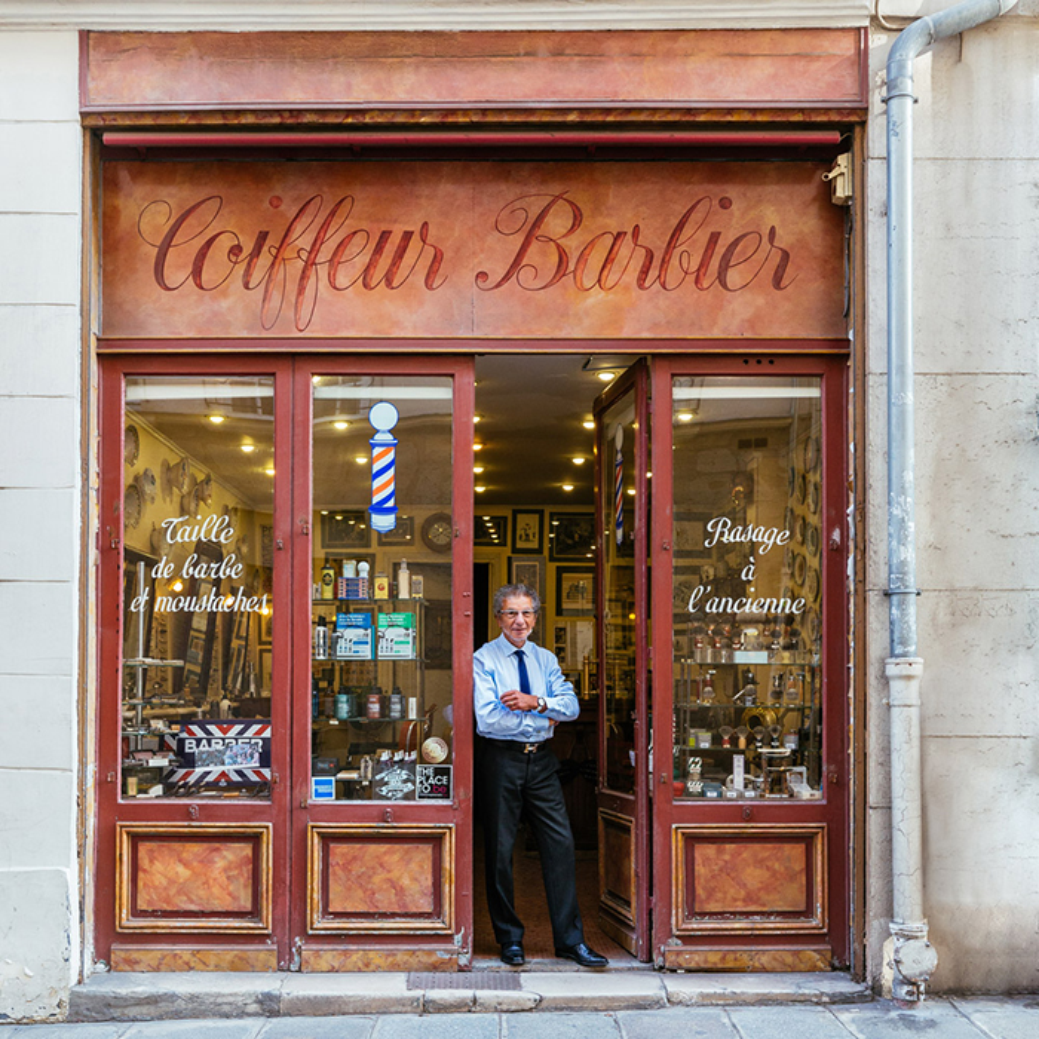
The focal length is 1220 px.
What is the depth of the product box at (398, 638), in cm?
646.1
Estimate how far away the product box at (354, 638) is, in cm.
644.9
